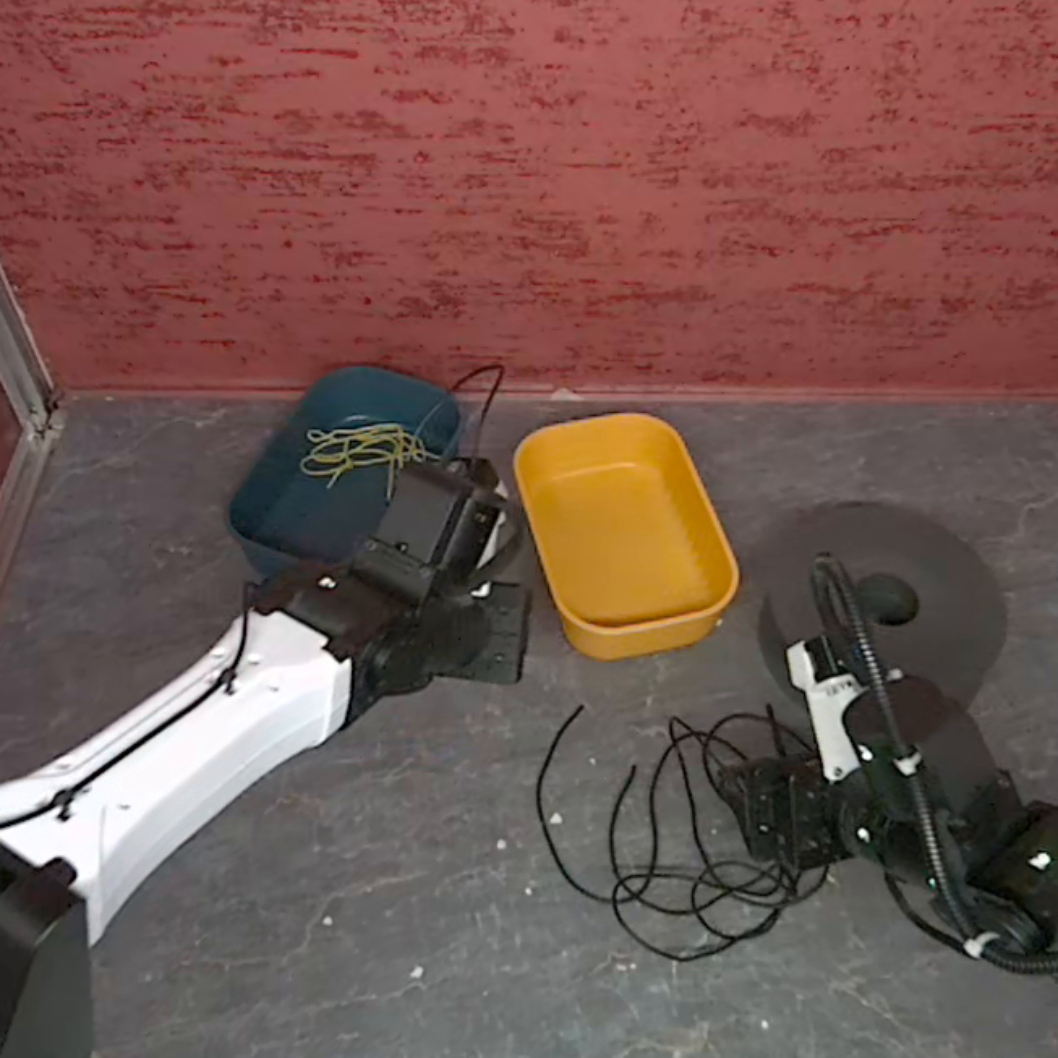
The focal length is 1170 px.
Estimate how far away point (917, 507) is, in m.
1.153
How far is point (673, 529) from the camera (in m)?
1.127
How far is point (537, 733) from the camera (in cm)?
99.1
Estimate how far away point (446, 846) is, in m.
0.930
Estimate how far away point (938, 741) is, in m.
0.621
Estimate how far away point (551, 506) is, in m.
1.165
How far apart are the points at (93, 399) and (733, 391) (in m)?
0.686
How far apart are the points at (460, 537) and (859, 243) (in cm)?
61.6
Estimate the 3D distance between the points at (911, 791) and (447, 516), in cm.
29.6
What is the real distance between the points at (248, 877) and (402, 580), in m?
0.388
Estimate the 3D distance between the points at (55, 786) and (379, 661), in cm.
17.5
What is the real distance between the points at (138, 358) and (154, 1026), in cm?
68.0
